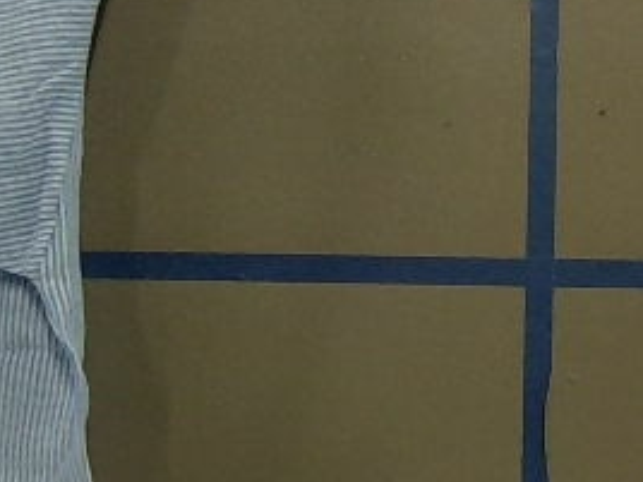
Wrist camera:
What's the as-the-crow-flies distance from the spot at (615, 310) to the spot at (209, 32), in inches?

6.8 inches.

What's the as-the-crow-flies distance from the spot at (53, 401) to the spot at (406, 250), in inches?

5.2 inches.

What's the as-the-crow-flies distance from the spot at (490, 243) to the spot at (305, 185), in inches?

2.7 inches.

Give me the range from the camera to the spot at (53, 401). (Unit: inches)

15.2 inches.

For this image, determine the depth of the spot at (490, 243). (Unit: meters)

0.389 meters.

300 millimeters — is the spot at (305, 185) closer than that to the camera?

No.

